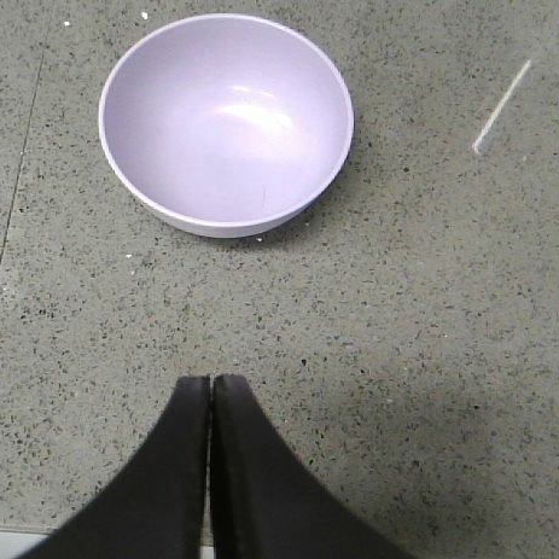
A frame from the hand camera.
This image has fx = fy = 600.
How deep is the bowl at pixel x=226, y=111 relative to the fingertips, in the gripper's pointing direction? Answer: Roughly 271 millimetres.
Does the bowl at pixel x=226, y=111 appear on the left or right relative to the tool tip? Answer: Right, no doubt.
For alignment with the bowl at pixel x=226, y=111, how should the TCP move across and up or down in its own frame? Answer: Go 10 millimetres to the right and 30 millimetres up.
